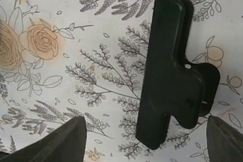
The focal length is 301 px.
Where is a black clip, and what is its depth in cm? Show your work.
Pixel: (172, 70)
Endpoints: (145, 69), (219, 80)
Apparent span = √((219 − 145)² + (80 − 69)²) = 75 px
Physical span ≈ 4.4 cm
Distance from the camera = focal length × physical span / apparent span = 301 × 4.4 / 75 = 17.7 cm
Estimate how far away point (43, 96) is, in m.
0.235
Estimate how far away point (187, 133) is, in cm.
19.9
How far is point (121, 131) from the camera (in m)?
0.220
